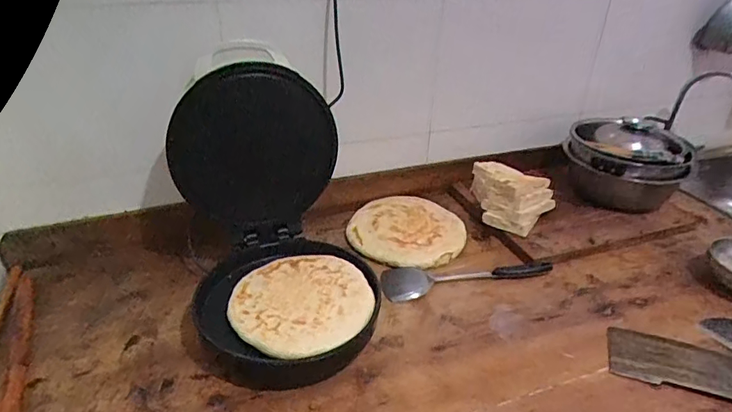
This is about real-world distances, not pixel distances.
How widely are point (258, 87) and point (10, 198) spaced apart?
0.532 meters

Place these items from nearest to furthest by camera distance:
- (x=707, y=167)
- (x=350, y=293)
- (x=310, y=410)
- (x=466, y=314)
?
(x=310, y=410) < (x=350, y=293) < (x=466, y=314) < (x=707, y=167)

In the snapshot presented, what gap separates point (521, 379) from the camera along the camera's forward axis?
0.765 metres

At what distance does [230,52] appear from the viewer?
83.8 centimetres

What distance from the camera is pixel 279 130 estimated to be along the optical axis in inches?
33.31

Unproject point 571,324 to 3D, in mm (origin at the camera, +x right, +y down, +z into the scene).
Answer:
(362, 208, 880)

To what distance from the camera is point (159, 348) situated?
0.775m

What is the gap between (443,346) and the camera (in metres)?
0.811

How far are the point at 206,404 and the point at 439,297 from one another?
1.425 ft

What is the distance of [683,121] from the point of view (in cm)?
186.2

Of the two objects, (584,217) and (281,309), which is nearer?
(281,309)

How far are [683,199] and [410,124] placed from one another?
72.5cm

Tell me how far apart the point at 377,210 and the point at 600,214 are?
0.513 meters

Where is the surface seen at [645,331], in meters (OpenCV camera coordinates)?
(0.489, 0.220, 0.873)

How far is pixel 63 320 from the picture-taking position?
80.9 cm

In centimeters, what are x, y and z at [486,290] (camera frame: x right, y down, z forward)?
(22.4, 15.8, 92.8)

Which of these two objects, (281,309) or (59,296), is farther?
(59,296)

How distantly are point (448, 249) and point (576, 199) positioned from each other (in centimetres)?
35.0

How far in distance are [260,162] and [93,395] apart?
0.437 metres

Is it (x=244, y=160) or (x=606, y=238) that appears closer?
(x=244, y=160)

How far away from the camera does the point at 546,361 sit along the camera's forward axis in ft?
2.627

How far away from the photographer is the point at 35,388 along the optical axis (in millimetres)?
705

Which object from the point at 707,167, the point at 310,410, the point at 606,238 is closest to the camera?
the point at 310,410
